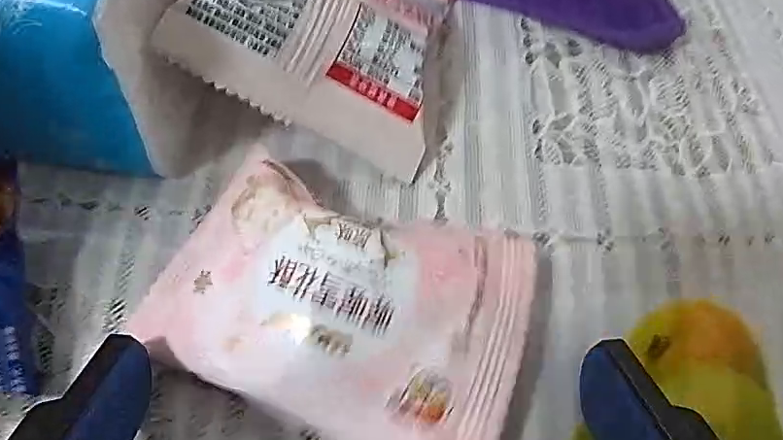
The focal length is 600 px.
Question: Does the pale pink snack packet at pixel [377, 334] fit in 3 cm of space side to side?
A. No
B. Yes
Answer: A.

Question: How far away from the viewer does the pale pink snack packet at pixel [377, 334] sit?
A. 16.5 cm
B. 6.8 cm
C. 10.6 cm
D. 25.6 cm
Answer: C.

